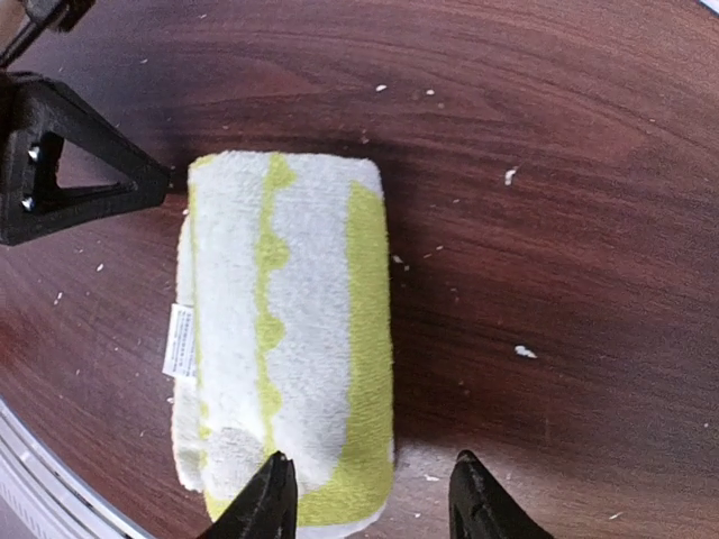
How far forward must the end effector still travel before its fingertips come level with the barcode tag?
50 millimeters

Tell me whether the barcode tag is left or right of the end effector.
left

